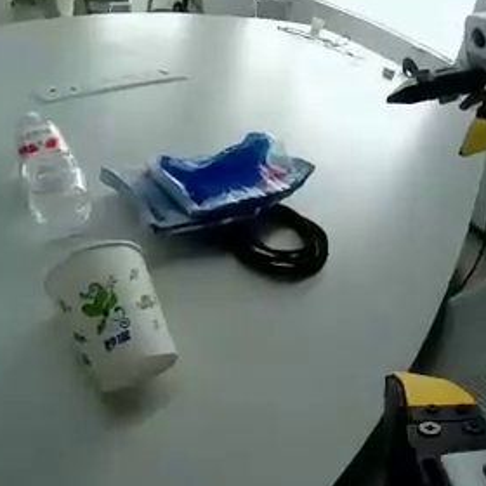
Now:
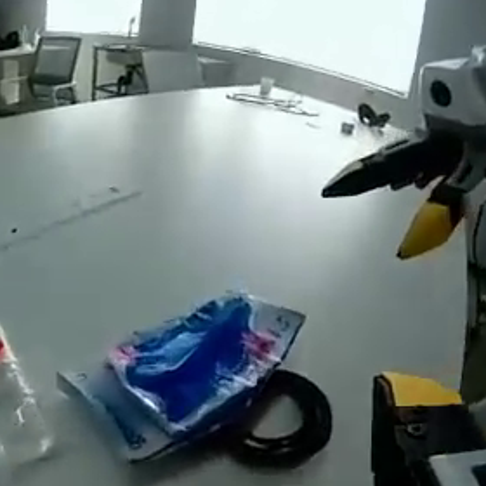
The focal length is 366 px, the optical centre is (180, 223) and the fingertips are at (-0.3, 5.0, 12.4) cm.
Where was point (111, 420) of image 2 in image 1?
[143, 201]
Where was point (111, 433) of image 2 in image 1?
[140, 207]
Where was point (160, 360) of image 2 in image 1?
[189, 160]
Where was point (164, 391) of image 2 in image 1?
[189, 186]
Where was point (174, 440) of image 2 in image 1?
[191, 220]
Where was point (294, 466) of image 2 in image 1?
[289, 281]
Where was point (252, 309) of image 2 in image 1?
[270, 147]
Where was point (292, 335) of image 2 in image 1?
[302, 178]
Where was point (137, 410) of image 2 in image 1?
[166, 197]
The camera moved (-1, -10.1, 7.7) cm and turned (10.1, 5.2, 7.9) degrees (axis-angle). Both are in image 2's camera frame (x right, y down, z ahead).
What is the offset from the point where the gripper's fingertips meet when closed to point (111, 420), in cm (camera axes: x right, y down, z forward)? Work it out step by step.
Same point in image 1: (143, 201)
Lens distortion: too large to triangulate
Estimated depth ≈ 23.3 cm
Right of the camera ≈ -5.0 cm
Down from the camera ≈ 14.3 cm
From the fingertips = (right, down, depth) - fingertips = (-5.0, 14.3, 23.3) - (-0.3, 5.0, 12.4) = (-4.7, 9.3, 10.9) cm
If I closed now, would that point be between the fingertips? no
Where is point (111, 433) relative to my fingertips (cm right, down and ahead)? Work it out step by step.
Same point in image 1: (140, 207)
Lens distortion: too large to triangulate
Estimated depth ≈ 22.4 cm
Right of the camera ≈ -4.8 cm
Down from the camera ≈ 14.8 cm
From the fingertips = (right, down, depth) - fingertips = (-4.8, 14.8, 22.4) - (-0.3, 5.0, 12.4) = (-4.5, 9.8, 10.0) cm
If I closed now, would that point be between the fingertips? no
